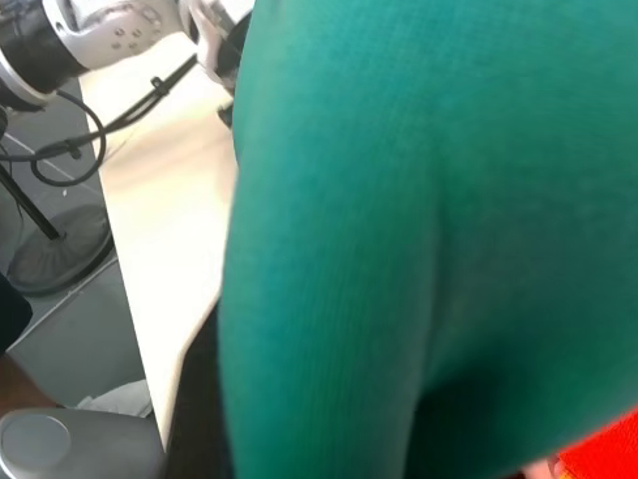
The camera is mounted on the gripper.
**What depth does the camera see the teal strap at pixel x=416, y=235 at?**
approximately 2.2 in

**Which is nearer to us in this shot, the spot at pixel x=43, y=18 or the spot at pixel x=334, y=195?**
the spot at pixel x=334, y=195

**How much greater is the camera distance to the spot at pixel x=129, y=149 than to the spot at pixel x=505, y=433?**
approximately 16.2 in

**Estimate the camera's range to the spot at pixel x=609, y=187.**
approximately 2.2 in

